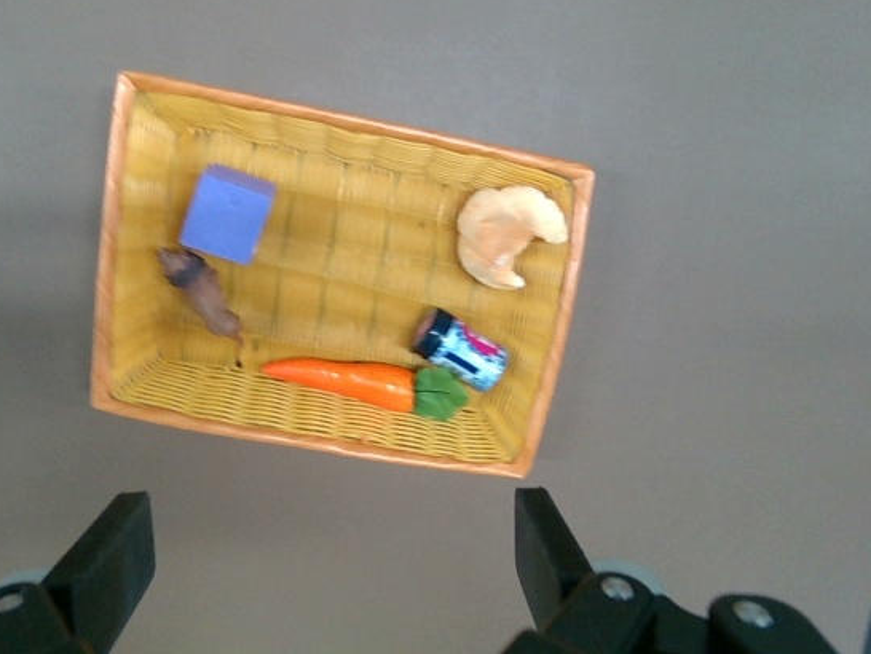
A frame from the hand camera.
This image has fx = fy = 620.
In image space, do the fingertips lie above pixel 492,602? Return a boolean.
True.
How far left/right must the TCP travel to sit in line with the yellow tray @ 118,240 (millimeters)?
Just about 195mm to the left.
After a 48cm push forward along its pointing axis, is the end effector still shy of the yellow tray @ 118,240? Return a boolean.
false
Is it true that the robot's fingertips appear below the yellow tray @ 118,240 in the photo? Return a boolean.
True.
